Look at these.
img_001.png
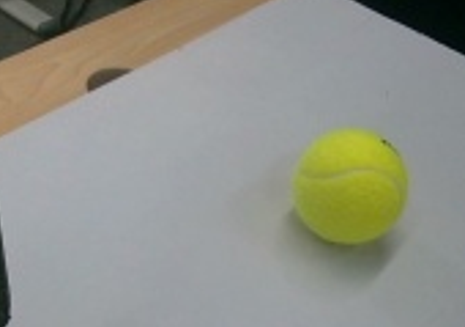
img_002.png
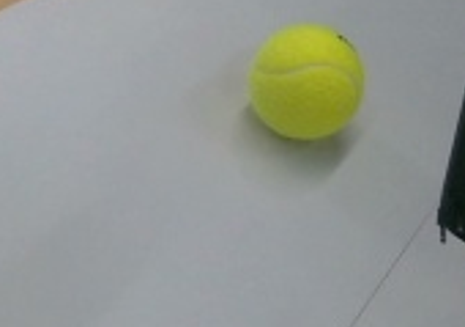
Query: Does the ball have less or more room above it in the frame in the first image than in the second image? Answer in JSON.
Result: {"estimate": "more"}
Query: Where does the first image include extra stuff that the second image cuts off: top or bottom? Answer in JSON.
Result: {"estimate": "top"}
